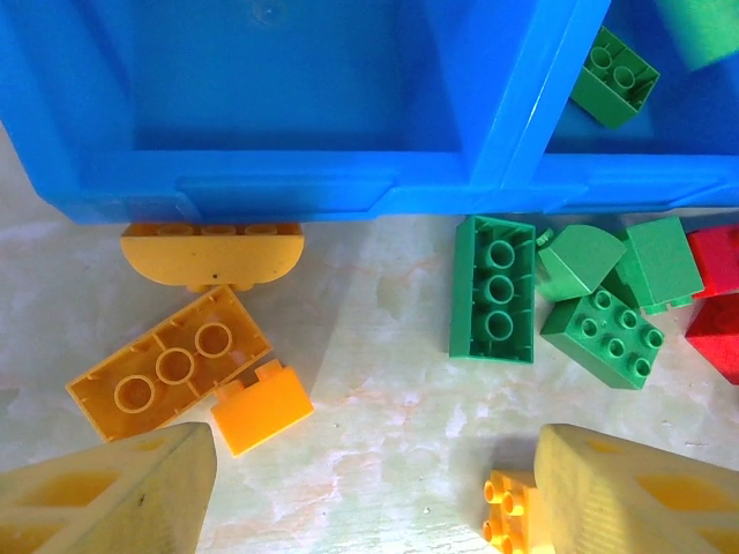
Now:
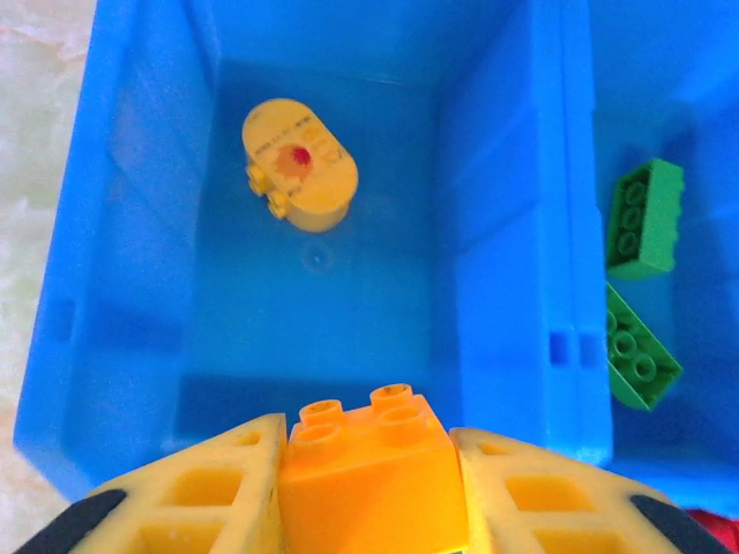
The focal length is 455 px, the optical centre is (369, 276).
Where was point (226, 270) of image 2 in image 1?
[170, 28]
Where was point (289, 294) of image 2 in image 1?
[244, 49]
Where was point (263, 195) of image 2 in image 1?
out of view
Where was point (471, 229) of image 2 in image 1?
out of view
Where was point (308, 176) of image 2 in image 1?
out of view
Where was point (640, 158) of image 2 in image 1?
out of view
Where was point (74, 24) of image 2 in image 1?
out of view
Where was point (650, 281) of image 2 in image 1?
[615, 20]
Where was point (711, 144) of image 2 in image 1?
out of view
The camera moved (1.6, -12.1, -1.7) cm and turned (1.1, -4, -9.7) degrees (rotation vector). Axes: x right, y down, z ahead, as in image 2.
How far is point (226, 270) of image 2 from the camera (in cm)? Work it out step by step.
Match in image 1: (170, 28)
Lens distortion: small
With the camera's turn undone = (170, 28) rotated by (-1.1, 4, 9.7) degrees = (250, 19)
Shift in y = 19 - 270 = -251 px
Pixels from centre = 19 - 276 = -257 px
Depth = (focal length * move down - pixels from centre * move ahead) / shift = (455 * (-12.1) - (-257) * (-1.7)) / (-251) = (-5505.5 - 436.9) / (-251) = -5942.4 / (-251) = 23.7 cm
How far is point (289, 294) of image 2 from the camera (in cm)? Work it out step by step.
Match in image 1: (244, 49)
Lens distortion: small
With the camera's turn undone = (244, 49) rotated by (-1.1, 4, 9.7) degrees = (317, 48)
Shift in y = 48 - 294 = -246 px
Pixels from centre = 48 - 276 = -228 px
Depth = (focal length * move down - pixels from centre * move ahead) / shift = (455 * (-12.1) - (-228) * (-1.7)) / (-246) = (-5505.5 - 387.6) / (-246) = -5893.1 / (-246) = 24.0 cm
